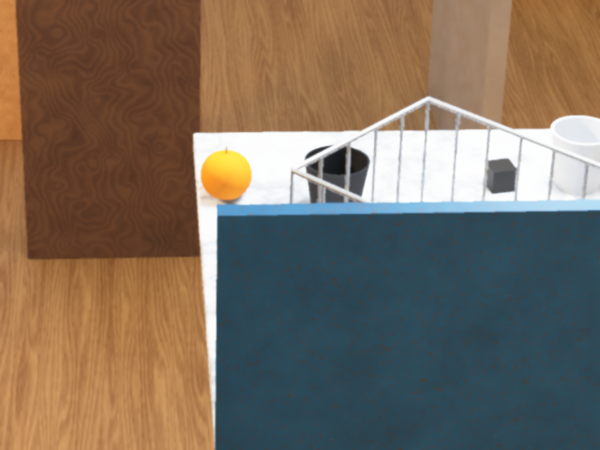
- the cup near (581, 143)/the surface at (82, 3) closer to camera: The cup near (581, 143)
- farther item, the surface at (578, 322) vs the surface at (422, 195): The surface at (422, 195)
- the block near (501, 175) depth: 8.4 feet
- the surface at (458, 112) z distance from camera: 7.6 feet
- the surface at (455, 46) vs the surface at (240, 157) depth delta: 6.5 feet
